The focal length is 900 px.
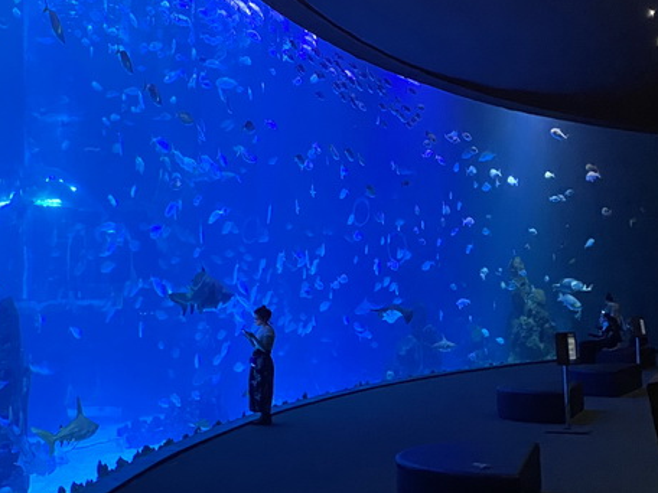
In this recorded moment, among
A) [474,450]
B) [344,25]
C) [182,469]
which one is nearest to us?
[474,450]

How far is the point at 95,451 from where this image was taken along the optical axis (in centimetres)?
1396

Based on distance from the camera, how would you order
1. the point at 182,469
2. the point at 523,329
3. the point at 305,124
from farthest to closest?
1. the point at 523,329
2. the point at 305,124
3. the point at 182,469

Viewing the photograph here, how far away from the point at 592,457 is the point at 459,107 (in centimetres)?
1505

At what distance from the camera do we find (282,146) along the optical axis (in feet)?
62.7

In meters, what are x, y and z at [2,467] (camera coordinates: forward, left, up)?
(9.52, 3.58, -2.43)

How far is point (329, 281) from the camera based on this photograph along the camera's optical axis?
1999 centimetres

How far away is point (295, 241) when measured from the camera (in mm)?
19022

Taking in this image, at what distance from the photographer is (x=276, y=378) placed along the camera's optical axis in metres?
19.8

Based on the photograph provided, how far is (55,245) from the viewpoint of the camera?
39.7 ft

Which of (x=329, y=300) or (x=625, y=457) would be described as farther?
(x=329, y=300)

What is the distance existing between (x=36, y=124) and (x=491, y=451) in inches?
358

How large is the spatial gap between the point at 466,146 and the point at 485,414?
39.0ft

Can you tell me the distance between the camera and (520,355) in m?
24.6

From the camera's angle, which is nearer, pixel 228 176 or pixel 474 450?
pixel 474 450

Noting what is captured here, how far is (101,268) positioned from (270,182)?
5917 mm

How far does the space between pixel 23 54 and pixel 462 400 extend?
27.6ft

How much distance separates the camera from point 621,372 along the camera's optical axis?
1473 centimetres

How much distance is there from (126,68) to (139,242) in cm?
279

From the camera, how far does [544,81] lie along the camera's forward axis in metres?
19.1

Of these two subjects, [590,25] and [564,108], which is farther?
[564,108]

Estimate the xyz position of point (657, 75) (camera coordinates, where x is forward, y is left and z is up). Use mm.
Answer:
(18914, -6590, 3467)

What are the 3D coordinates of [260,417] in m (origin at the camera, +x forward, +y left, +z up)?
(12.21, 0.95, -2.34)
